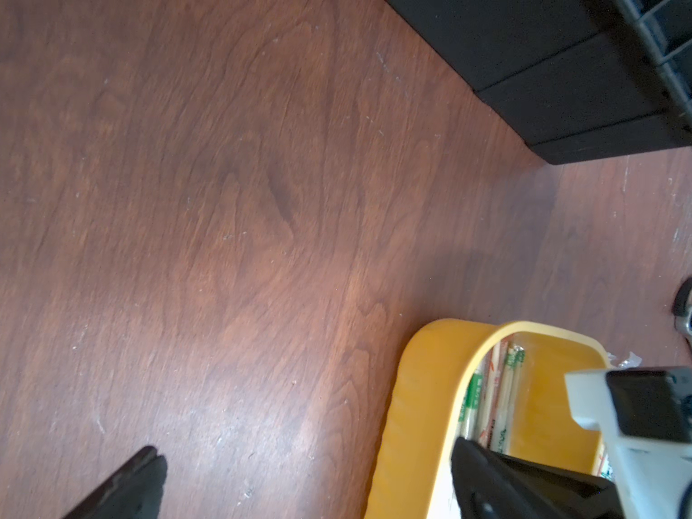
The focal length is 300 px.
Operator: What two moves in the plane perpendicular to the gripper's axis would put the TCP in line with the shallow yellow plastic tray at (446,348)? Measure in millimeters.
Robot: In the gripper's own frame, pointing the fingers straight at the shallow yellow plastic tray at (446,348) calls for a shift of 89 millimetres to the right and 43 millimetres down.
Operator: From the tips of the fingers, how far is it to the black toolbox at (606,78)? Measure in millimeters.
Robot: About 238 millimetres from the black toolbox at (606,78).
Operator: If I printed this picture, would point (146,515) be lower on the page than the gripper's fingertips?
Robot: Yes.
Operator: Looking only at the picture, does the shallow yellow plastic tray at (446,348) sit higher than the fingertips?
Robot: Yes.
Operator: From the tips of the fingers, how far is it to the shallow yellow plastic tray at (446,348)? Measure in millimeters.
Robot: About 139 millimetres from the shallow yellow plastic tray at (446,348).
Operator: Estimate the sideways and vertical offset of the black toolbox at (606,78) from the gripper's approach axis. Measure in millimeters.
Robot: The in-plane displacement from the gripper axis to the black toolbox at (606,78) amounts to 165 millimetres to the right and 104 millimetres up.
